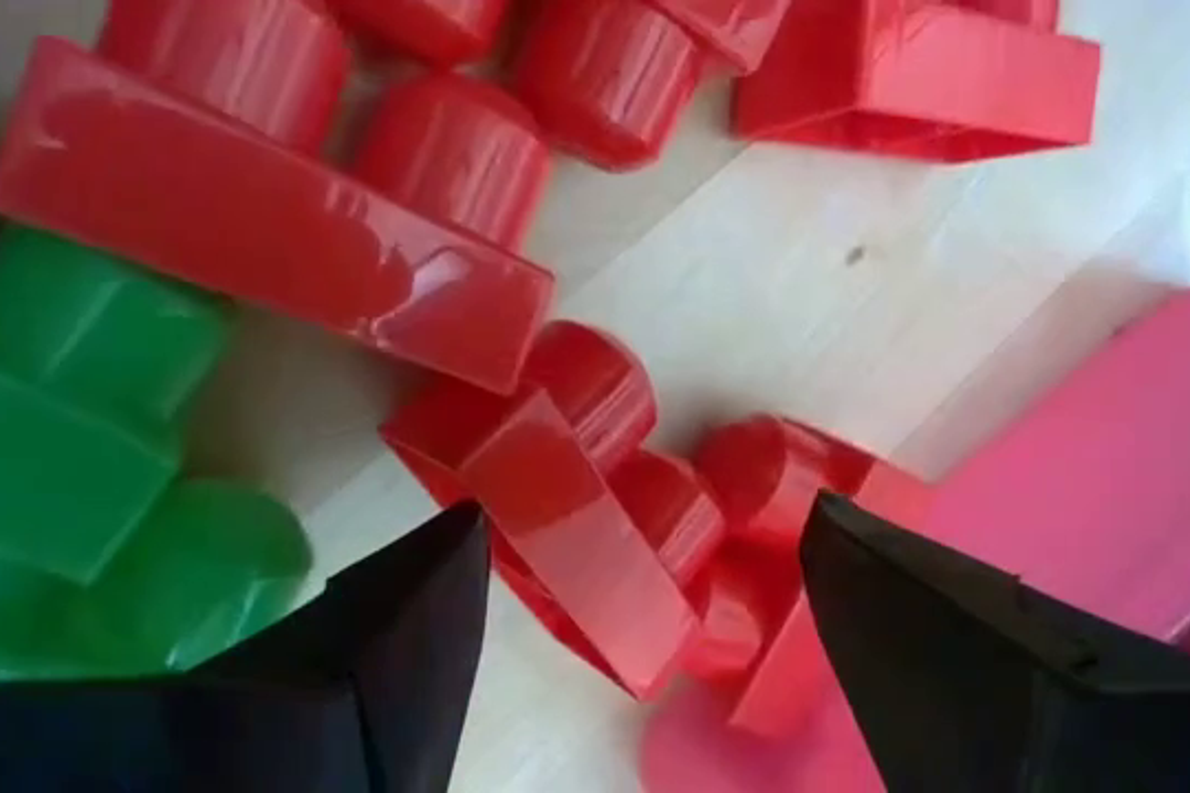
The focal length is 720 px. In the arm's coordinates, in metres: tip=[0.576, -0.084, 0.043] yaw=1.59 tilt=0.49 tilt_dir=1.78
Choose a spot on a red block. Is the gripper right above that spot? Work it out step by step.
Red block: pixel (571, 518)
Spot straight below the gripper: (615, 505)
Error right in the picture: about -0.008 m
Error up in the picture: about -0.001 m
Picture right, in the arm's axes = (cos(yaw), sin(yaw)) = (cos(1.59), sin(1.59)) = (-0.019, 1.000)
Picture up, in the arm's axes = (-sin(yaw), cos(yaw)) = (-1.000, -0.019)
Move = error right * picture right + error up * picture up = -0.008 * (-0.019, 1.000) + (-0.001) * (-1.000, -0.019) = (0.001, -0.008) m
Target = tip + move = (0.576, -0.084) + (0.001, -0.008) = (0.577, -0.092) m
Distance to move = sqrt(0.001^2 + (-0.008)^2) = 0.008 m
Lined up (within 0.02 m)? 0.008 < 0.02, so yes
